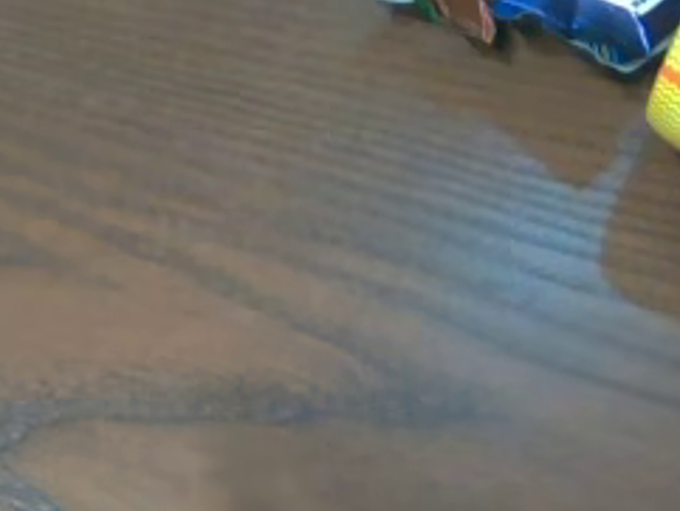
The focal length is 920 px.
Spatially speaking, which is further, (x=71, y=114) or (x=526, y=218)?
(x=71, y=114)

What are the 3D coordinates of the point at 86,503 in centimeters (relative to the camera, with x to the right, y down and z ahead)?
(-5.3, 5.3, 18.7)

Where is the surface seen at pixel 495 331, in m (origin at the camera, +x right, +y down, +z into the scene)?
(0.031, 0.016, 0.205)

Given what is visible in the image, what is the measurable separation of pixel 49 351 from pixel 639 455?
125 millimetres

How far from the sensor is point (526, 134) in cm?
23.0

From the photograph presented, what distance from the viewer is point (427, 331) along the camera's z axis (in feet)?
0.67

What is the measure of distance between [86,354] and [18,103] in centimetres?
8.1

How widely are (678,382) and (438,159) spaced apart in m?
0.07

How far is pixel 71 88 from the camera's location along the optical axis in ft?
0.80

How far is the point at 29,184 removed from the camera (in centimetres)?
22.8

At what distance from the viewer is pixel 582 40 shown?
0.741ft

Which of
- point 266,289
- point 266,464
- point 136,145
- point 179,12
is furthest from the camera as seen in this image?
point 179,12

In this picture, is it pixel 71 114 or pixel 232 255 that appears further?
pixel 71 114

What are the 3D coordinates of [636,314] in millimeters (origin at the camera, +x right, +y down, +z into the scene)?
(60, 12, 207)

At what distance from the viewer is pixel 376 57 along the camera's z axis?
0.24m

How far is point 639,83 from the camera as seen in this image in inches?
9.32

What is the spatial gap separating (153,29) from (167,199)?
0.06 metres

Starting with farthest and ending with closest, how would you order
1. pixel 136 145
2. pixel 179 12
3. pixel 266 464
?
1. pixel 179 12
2. pixel 136 145
3. pixel 266 464

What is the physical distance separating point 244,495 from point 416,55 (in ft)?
0.40

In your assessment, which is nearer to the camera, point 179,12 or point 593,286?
point 593,286

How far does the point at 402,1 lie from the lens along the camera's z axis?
0.25 meters

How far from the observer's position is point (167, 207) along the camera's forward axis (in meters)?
0.22
